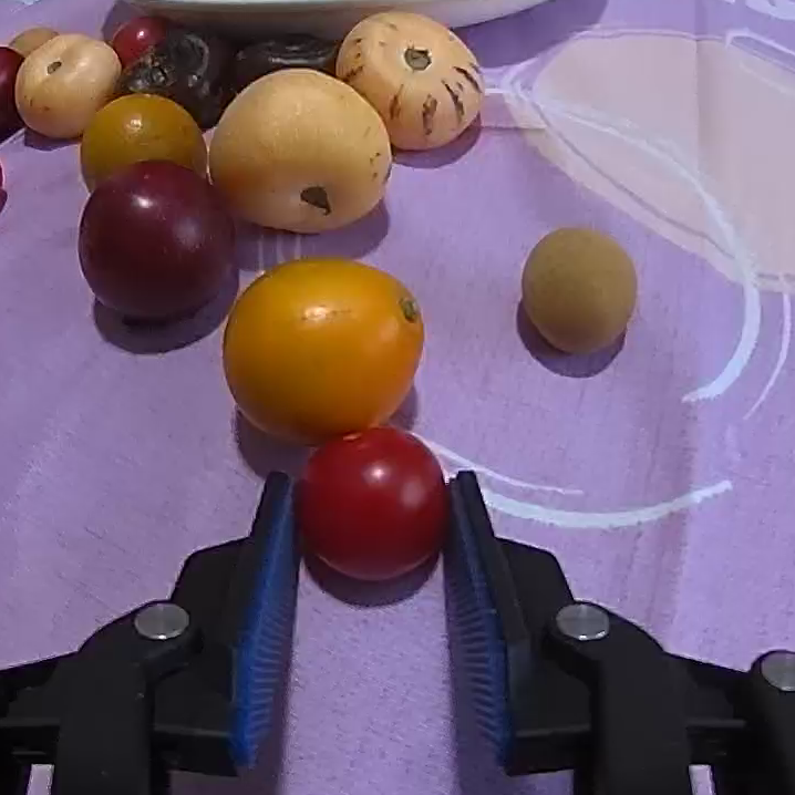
How long would a straight line from the matte tan ball at (579, 290) to the glossy orange fruit at (324, 348) be, in centimetres? Answer in JSON.
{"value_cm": 6.1}
What's the actual width across the matte tan ball, in centimetres? Answer in JSON.
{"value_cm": 2.8}
How far apart, point to point, are the striped cream fruit at (411, 78) and the small shiny red tomato at (372, 504), in centimetres? Answer in JSON.
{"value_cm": 13.4}
